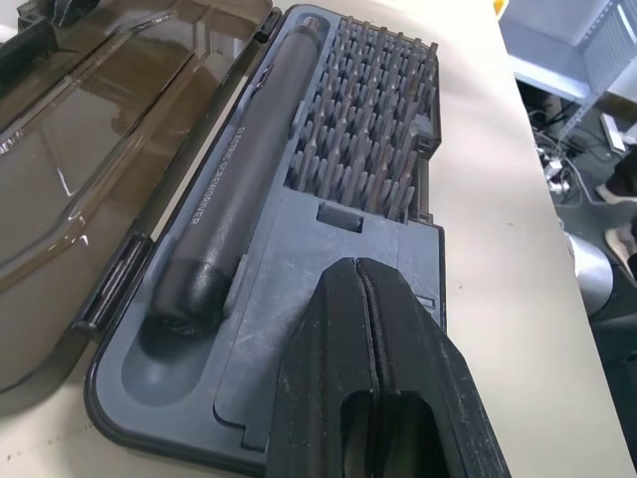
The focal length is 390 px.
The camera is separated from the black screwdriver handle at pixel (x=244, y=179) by 11.5 cm.
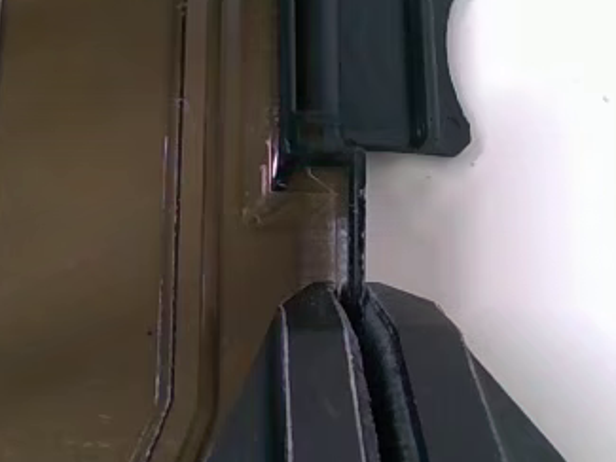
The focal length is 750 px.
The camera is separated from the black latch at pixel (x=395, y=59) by 11.8 cm.
